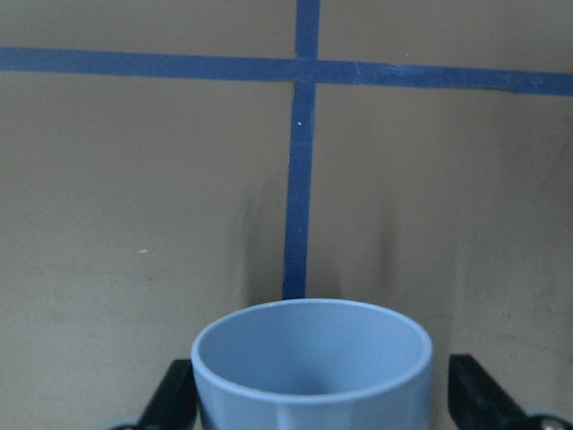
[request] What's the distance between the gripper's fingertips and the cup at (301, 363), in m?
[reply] roughly 0.014 m
